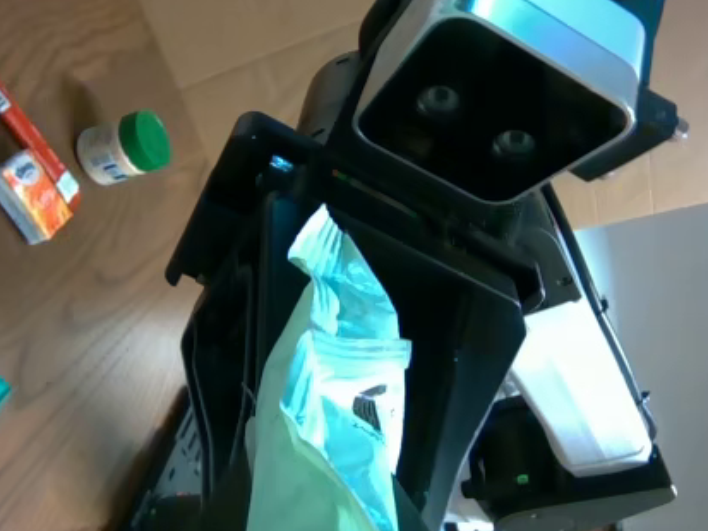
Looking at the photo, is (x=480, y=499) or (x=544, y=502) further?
(x=480, y=499)

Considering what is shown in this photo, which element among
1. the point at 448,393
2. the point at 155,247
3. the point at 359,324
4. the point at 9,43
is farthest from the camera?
the point at 155,247

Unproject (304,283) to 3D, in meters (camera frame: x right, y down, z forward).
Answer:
(-0.011, 0.004, 0.123)

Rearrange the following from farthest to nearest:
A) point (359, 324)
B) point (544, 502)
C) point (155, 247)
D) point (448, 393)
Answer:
point (155, 247)
point (544, 502)
point (448, 393)
point (359, 324)

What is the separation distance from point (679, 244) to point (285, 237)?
4.327 m

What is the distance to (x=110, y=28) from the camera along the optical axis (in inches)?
28.74

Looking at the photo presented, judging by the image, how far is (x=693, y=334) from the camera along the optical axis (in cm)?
407.6

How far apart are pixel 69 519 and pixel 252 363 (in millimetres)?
477

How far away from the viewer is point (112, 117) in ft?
2.250

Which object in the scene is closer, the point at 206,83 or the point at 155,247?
the point at 155,247

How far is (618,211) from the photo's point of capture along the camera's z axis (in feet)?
2.943

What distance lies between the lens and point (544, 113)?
0.378 feet

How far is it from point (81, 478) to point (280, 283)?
1.618 ft

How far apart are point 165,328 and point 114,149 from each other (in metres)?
0.237

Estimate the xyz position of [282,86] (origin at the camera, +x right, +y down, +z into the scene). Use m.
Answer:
(-0.118, -0.287, 0.895)

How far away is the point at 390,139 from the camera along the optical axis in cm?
14.3

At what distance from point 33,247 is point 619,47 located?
533mm

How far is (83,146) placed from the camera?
0.591 m

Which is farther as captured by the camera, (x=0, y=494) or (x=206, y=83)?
(x=206, y=83)

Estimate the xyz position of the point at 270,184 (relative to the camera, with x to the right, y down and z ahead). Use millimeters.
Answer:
(-23, -22, 150)

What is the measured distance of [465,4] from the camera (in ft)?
0.343

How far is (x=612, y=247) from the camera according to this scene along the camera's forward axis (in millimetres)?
3923

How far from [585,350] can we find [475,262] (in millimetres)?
175
